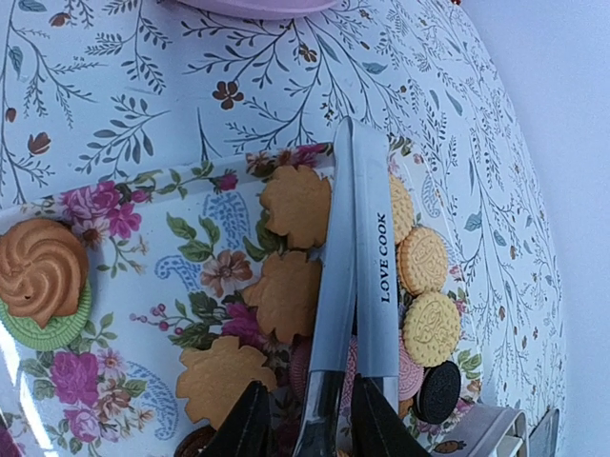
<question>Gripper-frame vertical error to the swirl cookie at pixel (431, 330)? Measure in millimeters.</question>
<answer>48 millimeters down.</answer>
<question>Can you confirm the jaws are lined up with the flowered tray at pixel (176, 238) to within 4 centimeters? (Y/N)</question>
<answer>N.</answer>
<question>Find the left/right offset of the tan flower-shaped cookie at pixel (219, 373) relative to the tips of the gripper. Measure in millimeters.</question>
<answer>37 millimeters to the left.</answer>
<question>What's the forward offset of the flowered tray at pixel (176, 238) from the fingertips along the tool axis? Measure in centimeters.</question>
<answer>Around 6.1 centimeters.</answer>
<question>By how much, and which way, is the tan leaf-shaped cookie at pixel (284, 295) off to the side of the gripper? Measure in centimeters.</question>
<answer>1.1 centimeters to the left.</answer>
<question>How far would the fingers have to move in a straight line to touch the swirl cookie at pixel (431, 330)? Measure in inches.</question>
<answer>Around 4.6 inches.</answer>
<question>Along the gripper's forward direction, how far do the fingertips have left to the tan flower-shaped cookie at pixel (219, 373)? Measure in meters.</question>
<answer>Around 0.022 meters.</answer>
